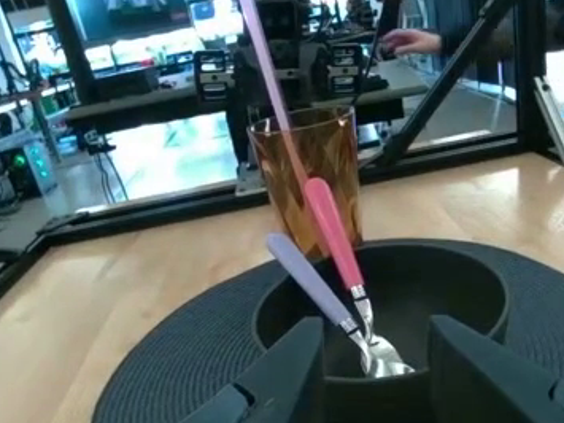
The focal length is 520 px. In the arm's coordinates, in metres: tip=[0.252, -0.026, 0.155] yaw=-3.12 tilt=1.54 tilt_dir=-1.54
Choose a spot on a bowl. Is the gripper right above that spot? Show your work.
Bowl: at (426, 280)
Going straight down, the gripper lands: below the image
Gap right in the image ≈ 0.042 m
Gap up in the image ≈ 0.227 m
Image right, in the arm's axes = (cos(yaw), sin(yaw)) = (cos(-3.12), sin(-3.12)) = (-1.000, -0.022)
Image up, in the arm's axes = (-sin(yaw), cos(yaw)) = (0.022, -1.000)
Move = gap right · image right + gap up · image up = 0.042 · (-1.000, -0.022) + 0.227 · (0.022, -1.000) = (-0.037, -0.228) m
Goal = tip + move = (0.252, -0.026) + (-0.037, -0.228) = (0.215, -0.254) m
Distance to move = √((-0.037)² + (-0.228)²) = 0.231 m
Lined up (within 0.02 m)? 0.231 ≥ 0.02, so no
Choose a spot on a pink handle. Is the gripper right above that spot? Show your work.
Pink handle: at (316, 190)
Going straight down, the gripper lands: below the image
Gap right in the image ≈ -0.025 m
Gap up in the image ≈ 0.281 m
Image right, in the arm's axes = (cos(yaw), sin(yaw)) = (cos(-3.12), sin(-3.12)) = (-1.000, -0.022)
Image up, in the arm's axes = (-sin(yaw), cos(yaw)) = (0.022, -1.000)
Move = gap right · image right + gap up · image up = -0.025 · (-1.000, -0.022) + 0.281 · (0.022, -1.000) = (0.031, -0.280) m
Goal = tip + move = (0.252, -0.026) + (0.031, -0.280) = (0.283, -0.306) m
Distance to move = √(0.031² + (-0.280)²) = 0.282 m
Lined up (within 0.02 m)? 0.282 ≥ 0.02, so no
